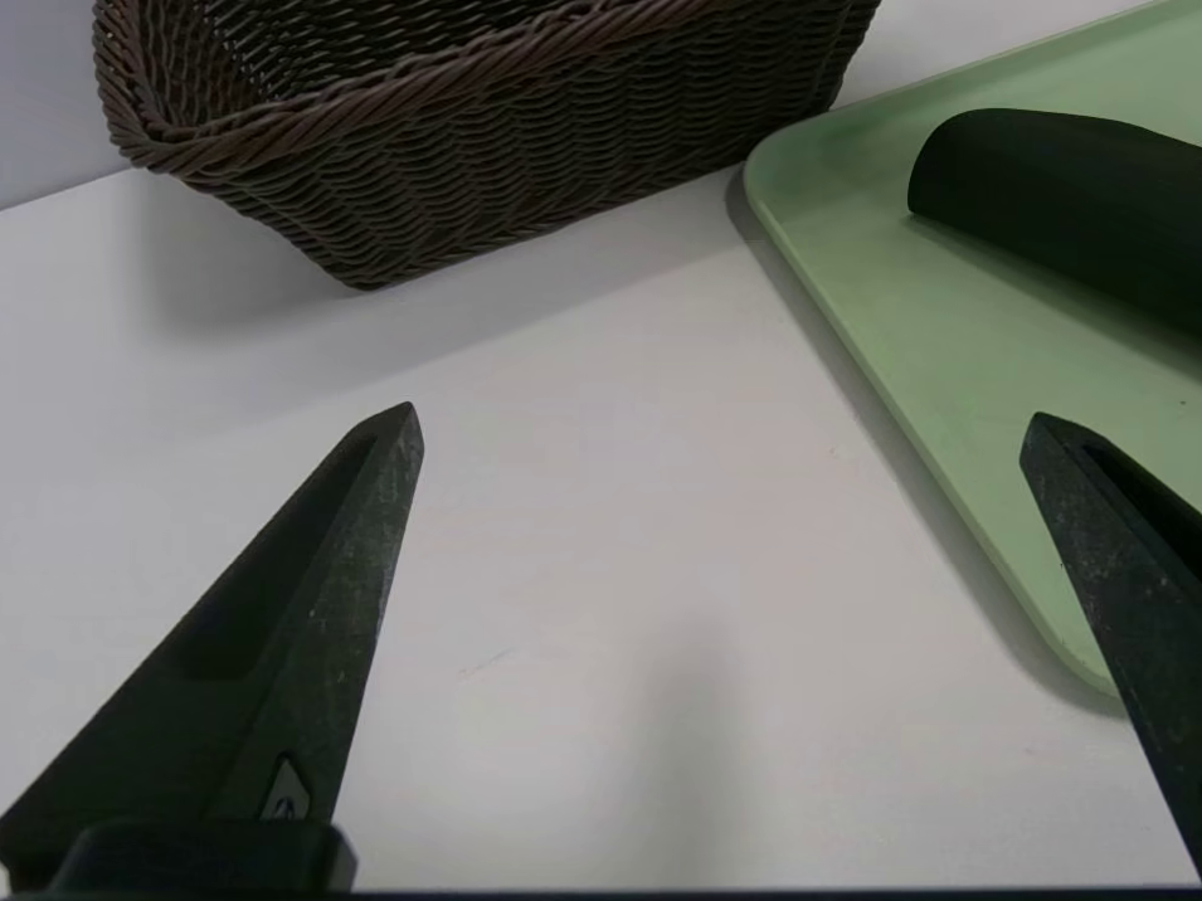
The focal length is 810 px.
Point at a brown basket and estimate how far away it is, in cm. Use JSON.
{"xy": [415, 130], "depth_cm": 26.9}
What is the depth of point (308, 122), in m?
0.24
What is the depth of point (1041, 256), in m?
0.29
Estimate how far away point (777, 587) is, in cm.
24.5
